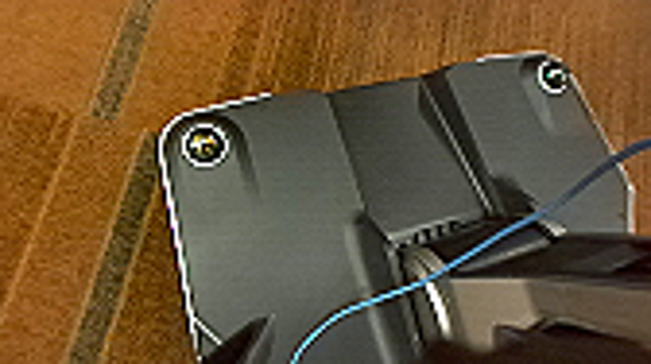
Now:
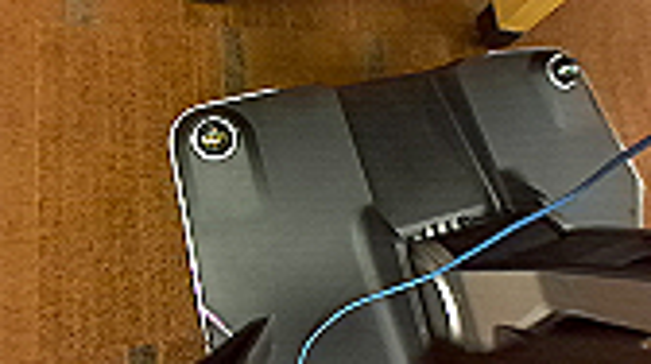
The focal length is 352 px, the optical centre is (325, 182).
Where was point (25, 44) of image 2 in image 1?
out of view
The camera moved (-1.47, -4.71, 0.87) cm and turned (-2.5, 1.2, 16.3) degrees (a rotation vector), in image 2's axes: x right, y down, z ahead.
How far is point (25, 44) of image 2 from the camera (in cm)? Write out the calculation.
Same point in image 1: out of view, so can't triangulate
Depth by eye ≈ 67.2 cm
